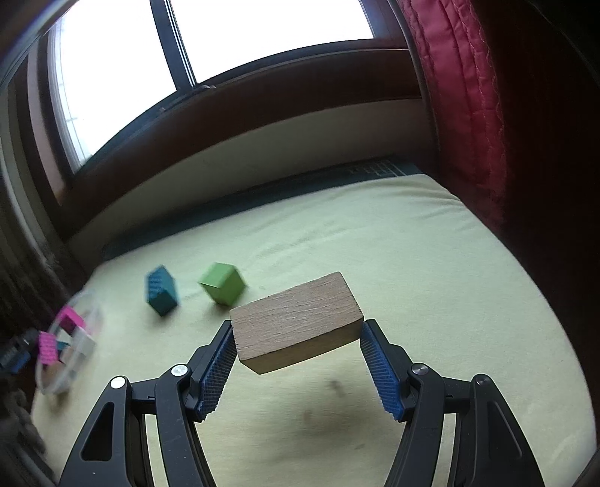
From the surface at (258, 404) to the surface at (308, 111) it is 0.424 m.
The surface at (308, 111) has a depth from the camera of 0.350 m.
Seen from the camera, the surface at (269, 341) lies at a depth of 0.095 m.
From the camera's viewpoint, the farther of the surface at (446, 180) and the surface at (148, 221) is the surface at (148, 221).
The surface at (148, 221) lies at a distance from the surface at (269, 341) of about 0.524 m.
The surface at (317, 437) has a depth from the camera of 0.100 m.
From the viewpoint, the surface at (258, 404) is farther than the surface at (330, 432) by approximately 0.024 m.
The direct distance between the surface at (317, 437) and the surface at (446, 180) works out to 0.386 m.
